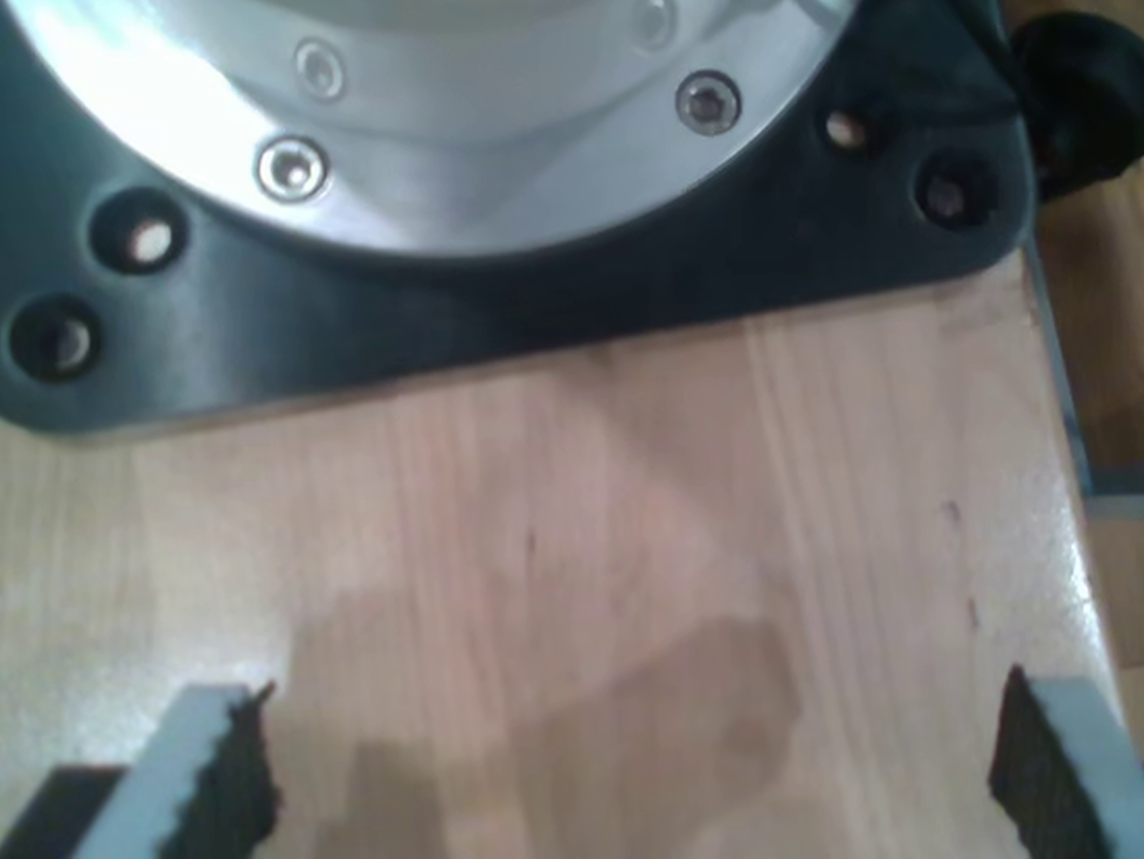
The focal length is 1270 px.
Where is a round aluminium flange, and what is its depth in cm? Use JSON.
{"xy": [485, 36], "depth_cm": 10.6}
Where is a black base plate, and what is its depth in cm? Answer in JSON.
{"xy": [258, 317], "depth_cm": 17.2}
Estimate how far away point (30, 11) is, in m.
0.159
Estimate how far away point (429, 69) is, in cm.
11.1
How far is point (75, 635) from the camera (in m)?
0.170
